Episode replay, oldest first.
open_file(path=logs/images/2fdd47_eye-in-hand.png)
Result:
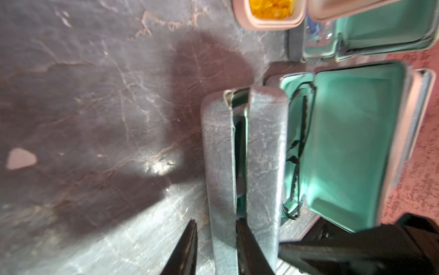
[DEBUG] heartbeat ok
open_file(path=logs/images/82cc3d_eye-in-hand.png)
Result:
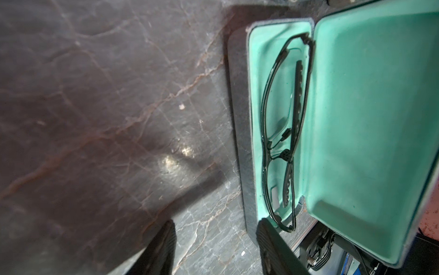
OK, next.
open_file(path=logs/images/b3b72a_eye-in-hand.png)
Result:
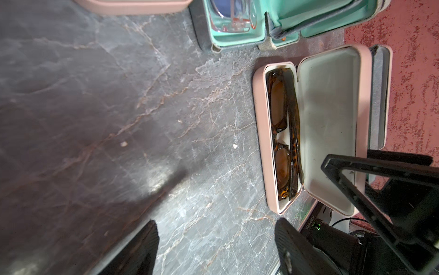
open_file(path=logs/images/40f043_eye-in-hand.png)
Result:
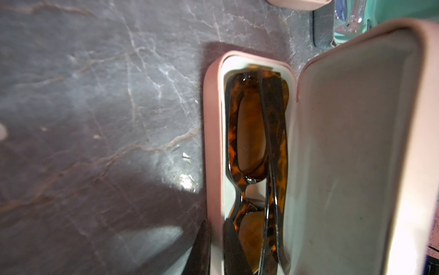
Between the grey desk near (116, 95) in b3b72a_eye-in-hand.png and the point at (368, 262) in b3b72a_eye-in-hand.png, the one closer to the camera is the grey desk near (116, 95) in b3b72a_eye-in-hand.png.
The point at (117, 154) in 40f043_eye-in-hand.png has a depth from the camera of 68 millimeters.
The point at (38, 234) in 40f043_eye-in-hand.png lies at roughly 57 millimeters from the camera.
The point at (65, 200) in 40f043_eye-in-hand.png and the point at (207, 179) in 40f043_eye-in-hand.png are 62 millimeters apart.
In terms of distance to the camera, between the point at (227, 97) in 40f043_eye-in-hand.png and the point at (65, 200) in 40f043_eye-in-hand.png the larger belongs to the point at (227, 97) in 40f043_eye-in-hand.png.
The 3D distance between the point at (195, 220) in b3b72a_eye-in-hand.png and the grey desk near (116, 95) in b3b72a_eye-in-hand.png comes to 106 millimeters.
